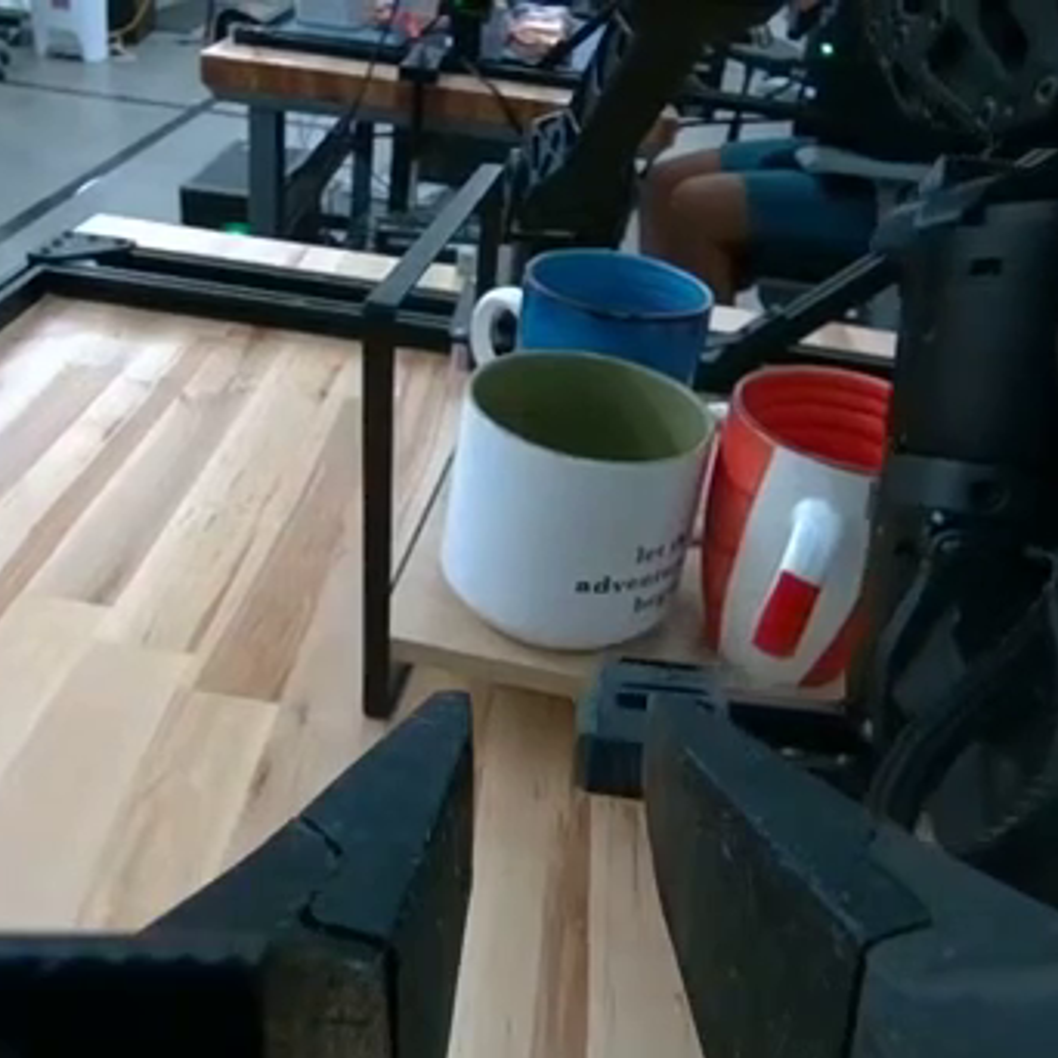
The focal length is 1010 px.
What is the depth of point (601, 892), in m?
0.364
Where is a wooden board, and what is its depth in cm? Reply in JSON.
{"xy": [264, 75], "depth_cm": 162.5}
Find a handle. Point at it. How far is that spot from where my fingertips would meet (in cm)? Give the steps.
Where the fingertips would meet: pixel (572, 740), depth ~ 11.0 cm
Handle: pixel (815, 521), depth ~ 33.0 cm
Forward = object depth - fingertip depth = 33.0 - 11.0 = 22.0 cm
Right of the fingertips ~ 10.0 cm
Down from the fingertips ~ -3.4 cm
Straight-line distance = sqrt(forward**2 + right**2 + down**2) = sqrt(22.0**2 + 10.0**2 + (-3.4)**2) = 24.4 cm
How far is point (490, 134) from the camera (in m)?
1.632
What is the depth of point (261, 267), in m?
0.785
